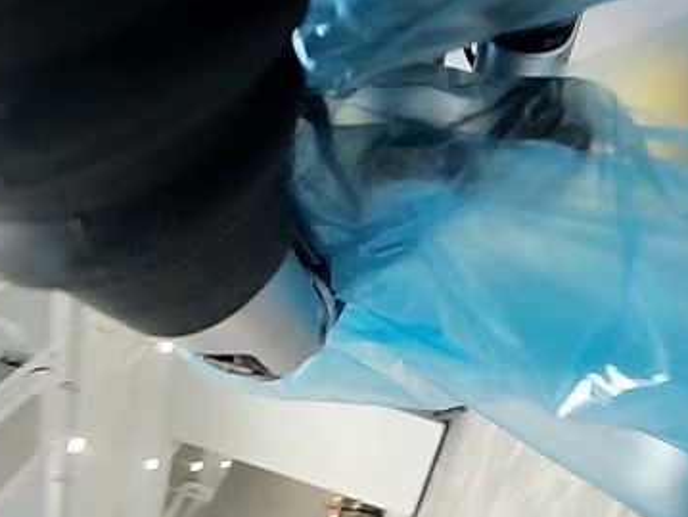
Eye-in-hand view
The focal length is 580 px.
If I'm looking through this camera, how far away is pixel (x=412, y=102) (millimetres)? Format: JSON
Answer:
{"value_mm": 112}
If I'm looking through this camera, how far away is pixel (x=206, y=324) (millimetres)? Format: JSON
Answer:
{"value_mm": 87}
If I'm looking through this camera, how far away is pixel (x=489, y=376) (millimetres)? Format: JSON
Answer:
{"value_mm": 138}
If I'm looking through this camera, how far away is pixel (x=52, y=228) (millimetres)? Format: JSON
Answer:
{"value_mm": 58}
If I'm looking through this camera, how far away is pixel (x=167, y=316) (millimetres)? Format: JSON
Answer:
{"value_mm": 80}
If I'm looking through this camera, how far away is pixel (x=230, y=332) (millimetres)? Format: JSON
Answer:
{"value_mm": 93}
